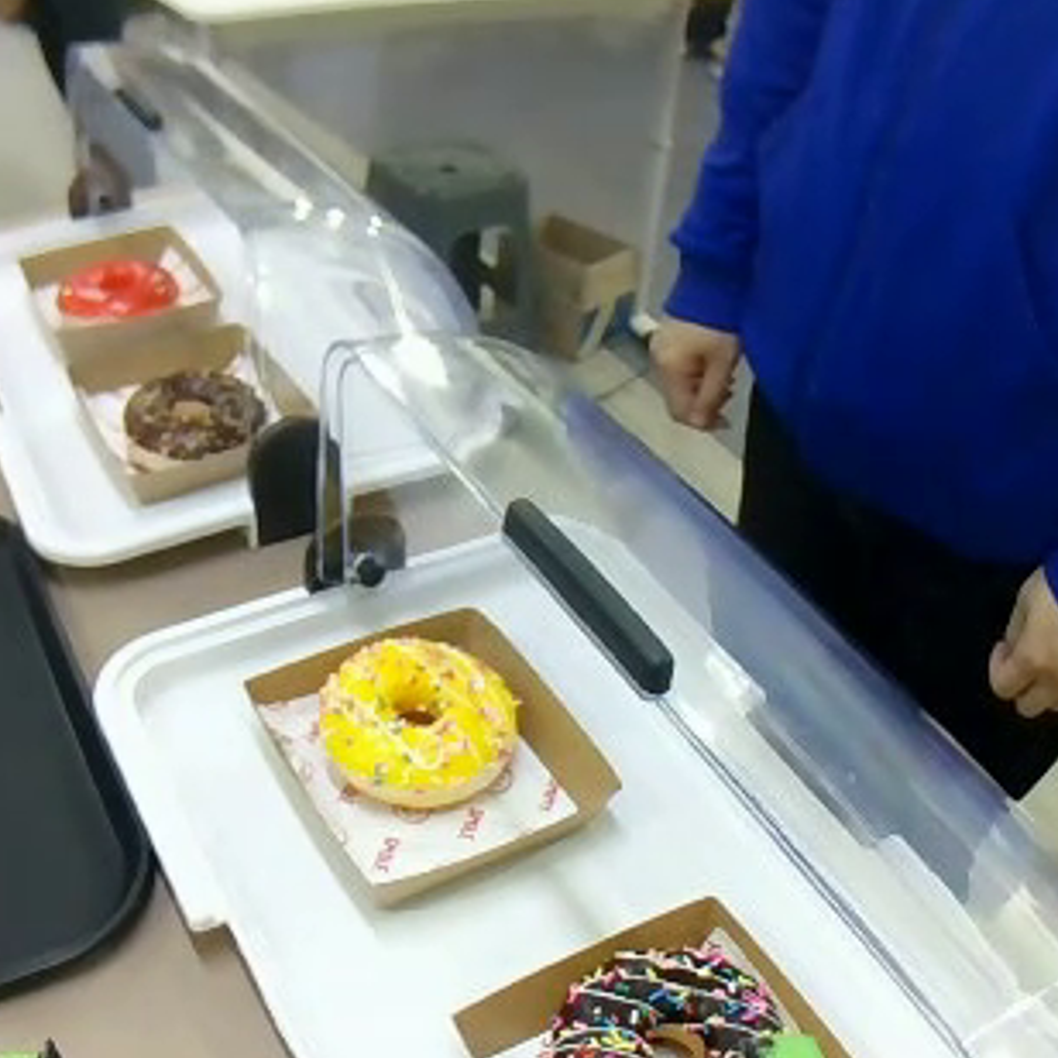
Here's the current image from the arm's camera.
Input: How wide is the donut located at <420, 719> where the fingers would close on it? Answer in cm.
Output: 9.2 centimeters
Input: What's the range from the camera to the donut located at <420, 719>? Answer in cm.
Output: 59.0 centimeters
